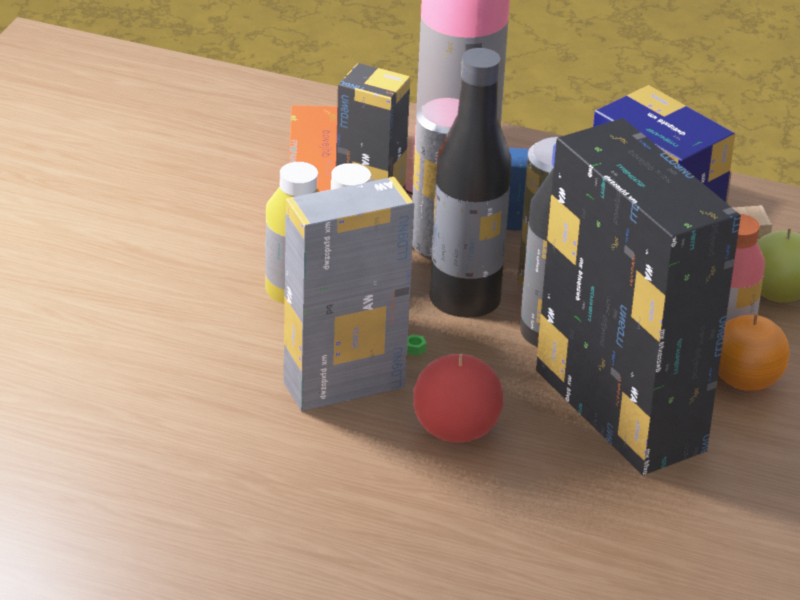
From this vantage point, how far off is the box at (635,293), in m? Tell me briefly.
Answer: 1.9 meters, roughly.
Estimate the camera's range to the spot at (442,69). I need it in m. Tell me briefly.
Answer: Depth: 2.2 meters.
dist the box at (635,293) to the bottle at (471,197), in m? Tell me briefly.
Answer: Just about 0.2 meters.
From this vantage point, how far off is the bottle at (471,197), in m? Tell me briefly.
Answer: 2.0 meters.
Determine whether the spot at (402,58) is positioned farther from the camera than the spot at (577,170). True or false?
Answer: true
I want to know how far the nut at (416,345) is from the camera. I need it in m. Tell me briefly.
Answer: Roughly 2.0 meters from the viewpoint.
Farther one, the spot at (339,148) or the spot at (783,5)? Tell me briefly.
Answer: The spot at (783,5), by depth.
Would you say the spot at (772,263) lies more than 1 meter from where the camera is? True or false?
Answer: true
